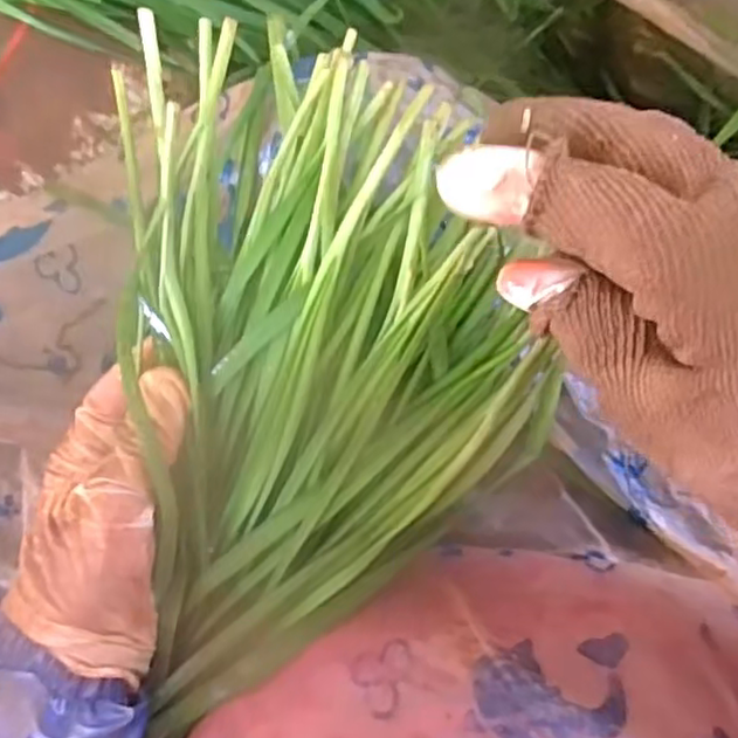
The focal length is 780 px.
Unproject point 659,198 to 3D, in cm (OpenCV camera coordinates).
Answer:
(7.2, -4.2, 20.1)

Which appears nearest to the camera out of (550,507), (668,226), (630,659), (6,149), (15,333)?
(668,226)

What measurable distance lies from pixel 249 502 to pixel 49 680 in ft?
0.304

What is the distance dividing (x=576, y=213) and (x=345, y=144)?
0.325ft

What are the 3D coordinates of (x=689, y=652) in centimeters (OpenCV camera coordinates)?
(11.1, 10.0, 27.3)

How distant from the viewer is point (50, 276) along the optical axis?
15.71 inches

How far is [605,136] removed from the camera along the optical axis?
0.219m

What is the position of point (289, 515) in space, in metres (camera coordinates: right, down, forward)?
(-0.030, 0.055, 0.284)

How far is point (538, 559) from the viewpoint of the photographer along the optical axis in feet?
1.050

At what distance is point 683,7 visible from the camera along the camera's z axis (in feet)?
1.518

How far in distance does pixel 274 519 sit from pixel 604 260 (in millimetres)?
151

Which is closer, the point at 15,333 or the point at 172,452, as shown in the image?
the point at 172,452

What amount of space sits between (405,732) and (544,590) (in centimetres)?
8.0

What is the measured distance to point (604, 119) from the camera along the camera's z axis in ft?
0.723

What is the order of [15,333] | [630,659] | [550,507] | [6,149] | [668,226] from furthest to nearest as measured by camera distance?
1. [6,149]
2. [15,333]
3. [550,507]
4. [630,659]
5. [668,226]

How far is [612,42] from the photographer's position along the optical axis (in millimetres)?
614

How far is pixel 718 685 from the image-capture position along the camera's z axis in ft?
0.876

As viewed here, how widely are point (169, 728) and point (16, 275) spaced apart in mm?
236

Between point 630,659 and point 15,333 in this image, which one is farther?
point 15,333

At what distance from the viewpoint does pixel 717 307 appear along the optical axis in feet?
0.637

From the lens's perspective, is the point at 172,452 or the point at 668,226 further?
the point at 172,452

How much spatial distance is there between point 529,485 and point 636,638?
0.287ft

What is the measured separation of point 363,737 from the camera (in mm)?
256
